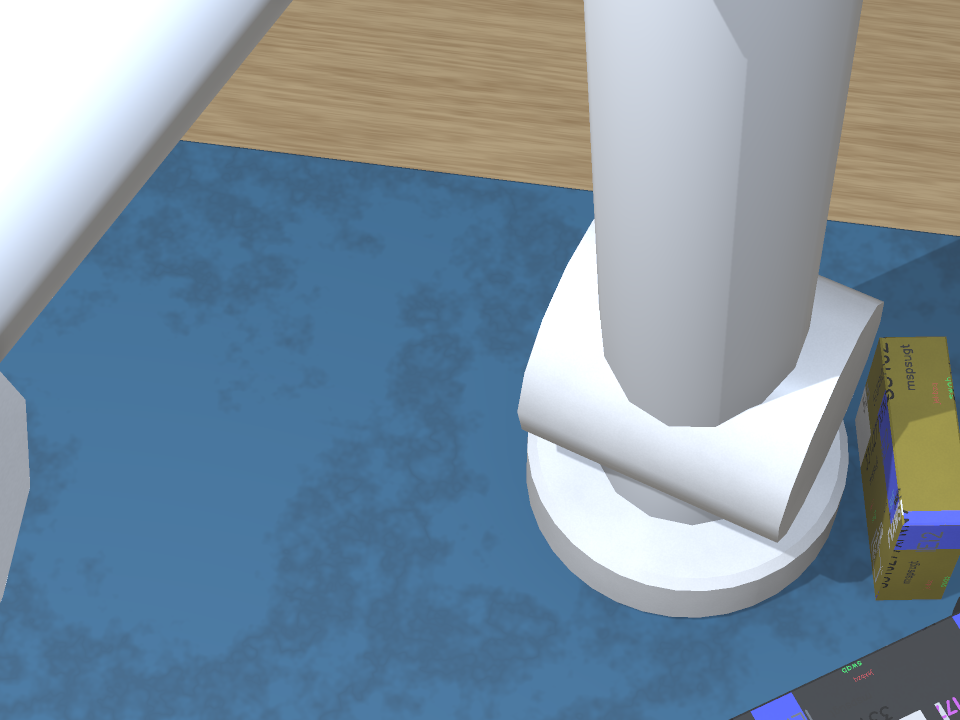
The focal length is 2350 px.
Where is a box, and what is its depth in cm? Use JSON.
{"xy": [910, 467], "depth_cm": 95.1}
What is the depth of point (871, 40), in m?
2.253
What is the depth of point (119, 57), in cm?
36.1
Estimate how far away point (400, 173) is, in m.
1.113
